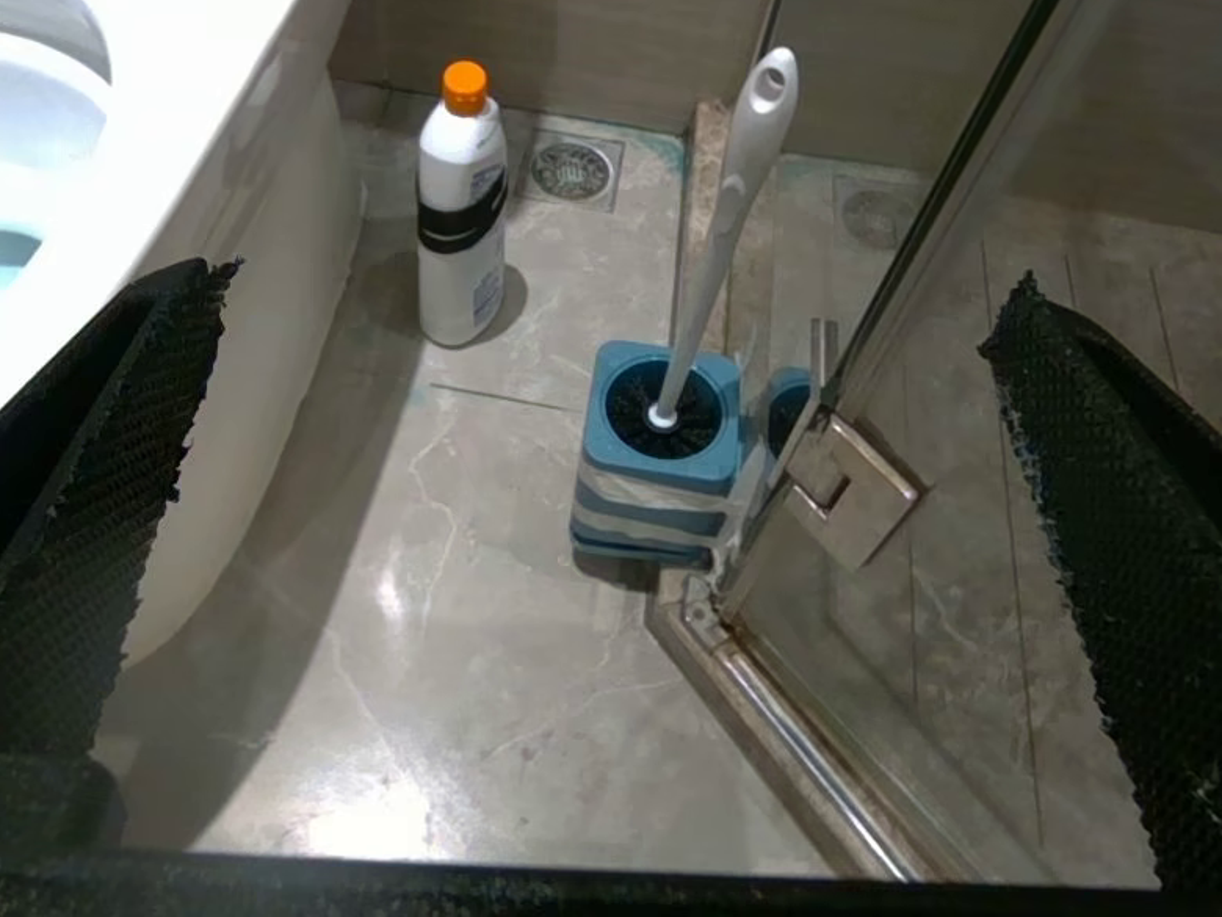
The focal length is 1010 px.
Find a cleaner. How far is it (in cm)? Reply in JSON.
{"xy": [462, 143], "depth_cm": 72.1}
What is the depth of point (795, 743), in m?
0.652
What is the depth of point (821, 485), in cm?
50.1
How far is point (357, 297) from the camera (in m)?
0.929
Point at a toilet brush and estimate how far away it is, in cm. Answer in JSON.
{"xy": [665, 425], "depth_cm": 66.7}
